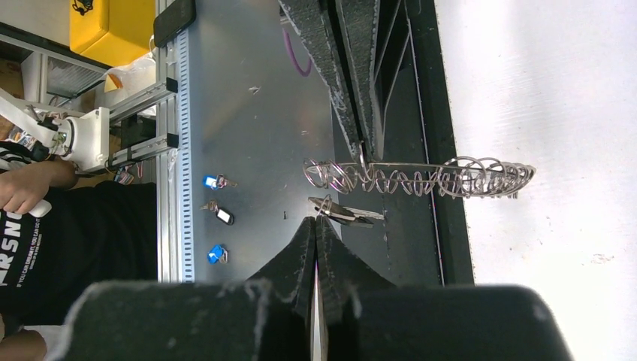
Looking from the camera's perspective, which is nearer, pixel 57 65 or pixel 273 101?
pixel 273 101

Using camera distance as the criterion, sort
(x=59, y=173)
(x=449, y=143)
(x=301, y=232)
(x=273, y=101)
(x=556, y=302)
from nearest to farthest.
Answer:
(x=301, y=232) → (x=556, y=302) → (x=449, y=143) → (x=273, y=101) → (x=59, y=173)

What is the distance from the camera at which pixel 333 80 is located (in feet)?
0.48

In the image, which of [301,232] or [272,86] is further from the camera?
[272,86]

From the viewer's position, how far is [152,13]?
2.07 meters

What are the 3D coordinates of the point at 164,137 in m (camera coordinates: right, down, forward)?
(-0.325, -0.097, 0.679)

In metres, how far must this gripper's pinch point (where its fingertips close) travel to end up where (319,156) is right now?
0.35

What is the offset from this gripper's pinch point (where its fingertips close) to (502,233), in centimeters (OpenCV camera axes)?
(20.4, 3.8, 20.8)

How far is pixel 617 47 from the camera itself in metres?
0.32

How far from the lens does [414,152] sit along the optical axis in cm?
41.9

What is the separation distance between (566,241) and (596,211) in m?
0.04

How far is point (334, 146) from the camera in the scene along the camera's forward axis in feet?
1.58

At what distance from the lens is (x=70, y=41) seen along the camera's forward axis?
6.646 feet

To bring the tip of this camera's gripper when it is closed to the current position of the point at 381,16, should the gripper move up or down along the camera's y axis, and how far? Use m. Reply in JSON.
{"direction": "up", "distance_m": 0.092}

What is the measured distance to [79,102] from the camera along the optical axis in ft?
8.51

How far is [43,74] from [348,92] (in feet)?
9.00

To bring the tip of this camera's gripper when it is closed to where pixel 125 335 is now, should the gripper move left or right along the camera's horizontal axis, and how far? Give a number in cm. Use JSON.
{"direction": "left", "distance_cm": 1.7}

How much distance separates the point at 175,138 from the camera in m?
0.69

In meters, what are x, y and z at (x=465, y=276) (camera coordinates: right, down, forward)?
(0.169, 0.108, 0.374)

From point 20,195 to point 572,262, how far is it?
39.56 inches

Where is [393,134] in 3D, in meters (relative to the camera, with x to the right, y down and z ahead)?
(0.099, -0.066, 0.435)

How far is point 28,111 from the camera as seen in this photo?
30.88 inches

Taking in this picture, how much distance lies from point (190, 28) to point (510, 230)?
0.71m

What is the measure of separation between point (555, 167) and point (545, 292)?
0.13 meters

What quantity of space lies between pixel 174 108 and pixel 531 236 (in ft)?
2.27

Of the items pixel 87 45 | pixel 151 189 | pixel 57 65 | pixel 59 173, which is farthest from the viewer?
pixel 57 65

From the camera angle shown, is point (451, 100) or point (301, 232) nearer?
point (301, 232)
